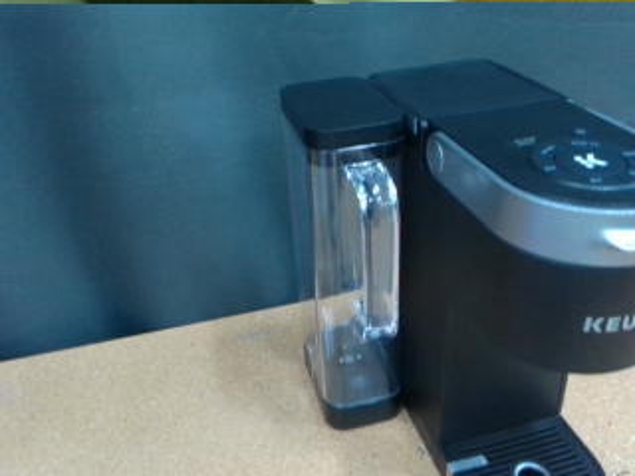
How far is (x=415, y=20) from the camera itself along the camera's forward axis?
0.624 m

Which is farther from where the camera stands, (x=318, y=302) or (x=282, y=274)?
(x=282, y=274)

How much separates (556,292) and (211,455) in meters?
0.368

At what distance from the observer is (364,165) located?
0.436 meters

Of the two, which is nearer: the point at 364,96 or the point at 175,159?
the point at 364,96

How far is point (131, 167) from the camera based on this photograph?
2.072ft

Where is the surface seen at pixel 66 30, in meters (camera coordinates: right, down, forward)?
(-0.237, -0.188, 0.557)

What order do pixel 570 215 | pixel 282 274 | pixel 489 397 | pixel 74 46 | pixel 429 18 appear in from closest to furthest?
pixel 570 215, pixel 489 397, pixel 74 46, pixel 429 18, pixel 282 274

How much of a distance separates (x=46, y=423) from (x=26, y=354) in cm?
14.1

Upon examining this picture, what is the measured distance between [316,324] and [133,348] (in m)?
0.272

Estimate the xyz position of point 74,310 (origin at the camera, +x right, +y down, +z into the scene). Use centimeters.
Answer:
(-29.2, 8.4, 70.6)

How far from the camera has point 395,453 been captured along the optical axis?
556 millimetres

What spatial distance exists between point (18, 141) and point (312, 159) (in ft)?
1.096

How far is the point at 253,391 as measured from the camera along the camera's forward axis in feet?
2.067

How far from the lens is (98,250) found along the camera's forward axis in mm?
674

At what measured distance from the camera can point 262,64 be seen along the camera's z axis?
24.22 inches

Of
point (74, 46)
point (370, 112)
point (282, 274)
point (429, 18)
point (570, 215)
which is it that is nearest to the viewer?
point (570, 215)

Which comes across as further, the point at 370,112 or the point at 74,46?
the point at 74,46

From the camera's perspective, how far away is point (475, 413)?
0.513m

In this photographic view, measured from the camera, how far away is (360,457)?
55.4 cm

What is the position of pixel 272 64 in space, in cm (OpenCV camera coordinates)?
(-5.5, -17.5, 61.7)

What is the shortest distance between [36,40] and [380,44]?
12.77 inches

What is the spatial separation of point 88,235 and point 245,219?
0.169m
